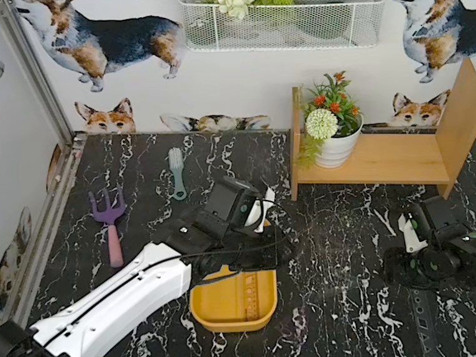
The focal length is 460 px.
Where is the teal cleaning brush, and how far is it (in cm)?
(176, 156), 118.0 cm
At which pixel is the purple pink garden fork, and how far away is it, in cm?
(110, 212), 108.1 cm
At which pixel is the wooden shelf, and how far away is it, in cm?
(379, 158), 107.9 cm
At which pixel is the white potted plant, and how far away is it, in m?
(337, 149), 0.988 m
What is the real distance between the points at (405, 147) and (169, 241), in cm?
70.6
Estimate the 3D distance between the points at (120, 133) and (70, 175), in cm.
17.1
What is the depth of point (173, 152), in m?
1.186
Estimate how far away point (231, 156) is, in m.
1.197
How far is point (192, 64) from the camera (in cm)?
111.9
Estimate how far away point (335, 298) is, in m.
0.937
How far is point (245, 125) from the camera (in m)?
1.270
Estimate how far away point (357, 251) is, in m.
1.012
